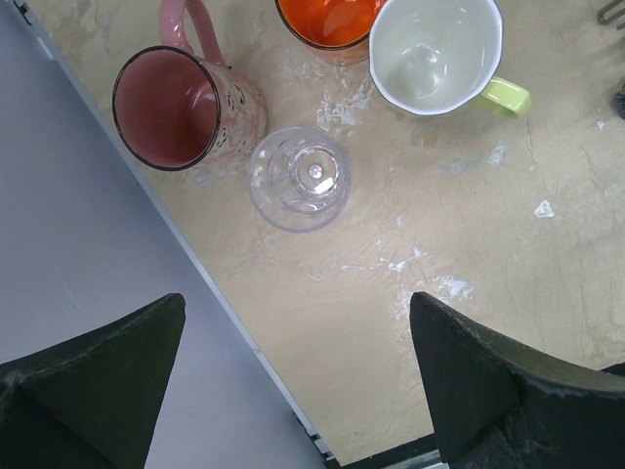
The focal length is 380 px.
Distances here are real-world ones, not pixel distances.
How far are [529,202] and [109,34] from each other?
0.452m

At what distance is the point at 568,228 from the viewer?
1.167 ft

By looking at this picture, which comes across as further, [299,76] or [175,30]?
[299,76]

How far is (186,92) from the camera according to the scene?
0.359m

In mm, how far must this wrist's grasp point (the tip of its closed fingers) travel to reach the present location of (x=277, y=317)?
297

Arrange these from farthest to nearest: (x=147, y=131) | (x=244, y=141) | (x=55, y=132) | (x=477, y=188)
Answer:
(x=55, y=132) → (x=477, y=188) → (x=244, y=141) → (x=147, y=131)

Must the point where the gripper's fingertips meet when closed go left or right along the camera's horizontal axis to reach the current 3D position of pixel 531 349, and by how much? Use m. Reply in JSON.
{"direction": "right", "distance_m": 0.059}

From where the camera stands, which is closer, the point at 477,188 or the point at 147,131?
the point at 147,131

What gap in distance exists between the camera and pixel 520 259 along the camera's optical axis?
37.1 centimetres

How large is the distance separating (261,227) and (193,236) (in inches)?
3.21

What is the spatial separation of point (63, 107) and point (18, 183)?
0.131m

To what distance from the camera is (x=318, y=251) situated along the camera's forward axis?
406 millimetres

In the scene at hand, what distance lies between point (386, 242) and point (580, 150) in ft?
0.634

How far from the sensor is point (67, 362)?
0.262 ft

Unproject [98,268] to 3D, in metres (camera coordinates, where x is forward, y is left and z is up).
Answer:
(0.358, 0.208, -0.029)

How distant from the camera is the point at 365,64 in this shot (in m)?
0.352

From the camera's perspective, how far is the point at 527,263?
1.216 ft

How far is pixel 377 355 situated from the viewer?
0.425 m

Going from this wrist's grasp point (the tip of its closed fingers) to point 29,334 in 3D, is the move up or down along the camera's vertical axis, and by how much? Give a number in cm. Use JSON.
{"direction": "down", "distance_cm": 4.7}

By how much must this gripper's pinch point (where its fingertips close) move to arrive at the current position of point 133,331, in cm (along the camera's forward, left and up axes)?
(-4.3, 4.3, -0.1)

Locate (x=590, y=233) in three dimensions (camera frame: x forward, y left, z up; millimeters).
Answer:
(353, -257, 5)

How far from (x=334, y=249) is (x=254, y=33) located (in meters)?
0.226

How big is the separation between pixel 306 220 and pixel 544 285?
0.247m

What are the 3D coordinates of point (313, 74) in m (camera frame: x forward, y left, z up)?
(0.362, 0.003, 0.156)

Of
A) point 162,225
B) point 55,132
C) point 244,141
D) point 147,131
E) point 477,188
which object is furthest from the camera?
point 162,225

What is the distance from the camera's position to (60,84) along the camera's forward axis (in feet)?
1.406

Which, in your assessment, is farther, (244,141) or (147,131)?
(244,141)
